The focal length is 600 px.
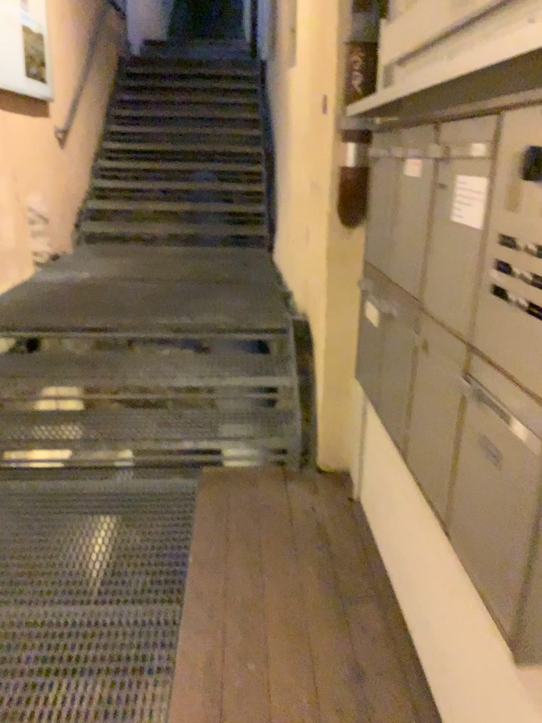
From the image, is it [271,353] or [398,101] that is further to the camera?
[271,353]

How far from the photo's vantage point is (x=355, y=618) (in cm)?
177

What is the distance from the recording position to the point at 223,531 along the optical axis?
2178 mm

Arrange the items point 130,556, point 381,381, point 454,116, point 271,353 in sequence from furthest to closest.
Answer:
point 271,353, point 130,556, point 381,381, point 454,116

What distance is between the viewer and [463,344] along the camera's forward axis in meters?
1.11

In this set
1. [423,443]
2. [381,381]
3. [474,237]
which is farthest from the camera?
[381,381]

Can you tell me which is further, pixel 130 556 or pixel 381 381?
pixel 130 556

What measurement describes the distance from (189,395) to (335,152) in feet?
4.03

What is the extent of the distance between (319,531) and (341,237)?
3.51 ft

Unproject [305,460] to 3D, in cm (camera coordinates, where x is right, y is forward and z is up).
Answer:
(15, 264, -47)

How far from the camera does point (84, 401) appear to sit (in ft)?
8.85

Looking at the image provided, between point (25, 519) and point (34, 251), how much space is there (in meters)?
2.40

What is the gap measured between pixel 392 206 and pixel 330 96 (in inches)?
31.2

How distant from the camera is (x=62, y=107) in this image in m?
4.57

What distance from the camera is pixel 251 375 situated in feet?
9.32

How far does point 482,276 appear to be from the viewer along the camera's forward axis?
3.35 feet

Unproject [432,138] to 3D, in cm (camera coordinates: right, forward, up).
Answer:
(35, 131, 46)

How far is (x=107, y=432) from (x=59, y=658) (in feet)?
3.60

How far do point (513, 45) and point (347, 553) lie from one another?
5.39 ft

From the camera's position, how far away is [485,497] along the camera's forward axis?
3.32ft

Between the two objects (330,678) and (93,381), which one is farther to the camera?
(93,381)

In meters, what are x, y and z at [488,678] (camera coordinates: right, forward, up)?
(0.43, 1.18, -0.64)

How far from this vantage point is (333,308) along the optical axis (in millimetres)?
2371
